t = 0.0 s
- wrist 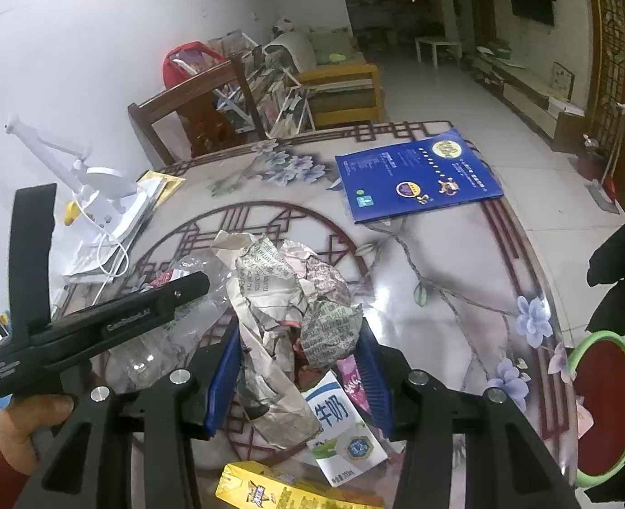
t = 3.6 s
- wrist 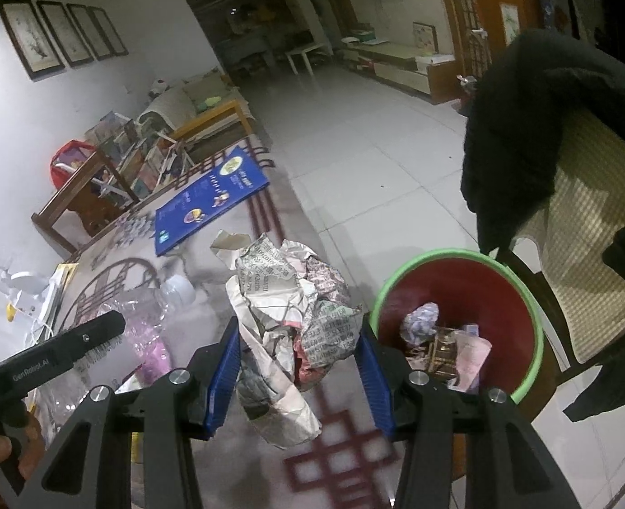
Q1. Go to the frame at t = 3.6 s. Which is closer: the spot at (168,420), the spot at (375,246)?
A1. Of the spot at (168,420) and the spot at (375,246), the shallower in depth is the spot at (168,420).

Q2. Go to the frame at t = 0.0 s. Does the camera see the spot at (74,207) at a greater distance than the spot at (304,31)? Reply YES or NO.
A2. NO.

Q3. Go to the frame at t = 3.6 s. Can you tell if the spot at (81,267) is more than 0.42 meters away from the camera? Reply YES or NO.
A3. YES.

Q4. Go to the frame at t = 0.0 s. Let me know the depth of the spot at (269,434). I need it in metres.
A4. The z-distance from the camera to the spot at (269,434) is 0.098 meters.

